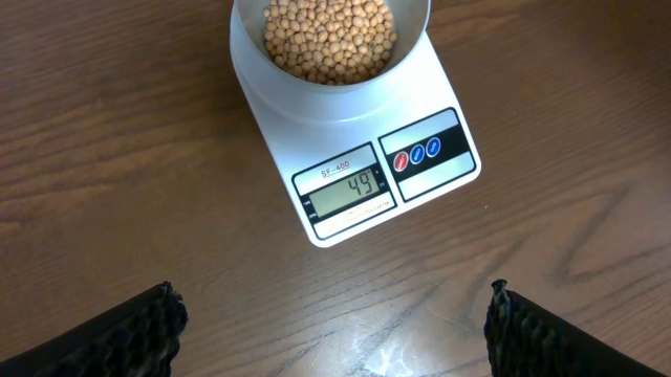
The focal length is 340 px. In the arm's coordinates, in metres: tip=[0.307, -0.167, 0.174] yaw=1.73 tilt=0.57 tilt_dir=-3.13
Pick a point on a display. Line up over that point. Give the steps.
Display: pixel (354, 187)
Where the gripper would land: (315, 253)
Gap right in the picture: about 0.029 m
Gap up in the picture: about 0.052 m
Picture right, in the arm's axes = (cos(yaw), sin(yaw)) = (cos(1.73), sin(1.73)) = (-0.159, 0.987)
Picture up, in the arm's axes = (-sin(yaw), cos(yaw)) = (-0.987, -0.159)
Move = gap right * picture right + gap up * picture up = 0.029 * (-0.159, 0.987) + 0.052 * (-0.987, -0.159) = (-0.056, 0.020) m
New position = tip + move = (0.307, -0.167) + (-0.056, 0.020) = (0.251, -0.147) m
Distance to move = sqrt((-0.056)^2 + 0.020^2) = 0.059 m
Lined up to begin with (within 0.02 m)? 0.059 >= 0.02, so no
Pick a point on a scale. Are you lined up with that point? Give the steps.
Scale: pixel (371, 146)
Where the gripper would land: (315, 253)
Gap right in the picture: about 0.041 m
Gap up in the picture: about 0.085 m
Picture right, in the arm's axes = (cos(yaw), sin(yaw)) = (cos(1.73), sin(1.73)) = (-0.159, 0.987)
Picture up, in the arm's axes = (-sin(yaw), cos(yaw)) = (-0.987, -0.159)
Move = gap right * picture right + gap up * picture up = 0.041 * (-0.159, 0.987) + 0.085 * (-0.987, -0.159) = (-0.090, 0.027) m
New position = tip + move = (0.307, -0.167) + (-0.090, 0.027) = (0.217, -0.140) m
Distance to move = sqrt((-0.090)^2 + 0.027^2) = 0.094 m
Lined up (within 0.02 m)? 0.094 >= 0.02, so no
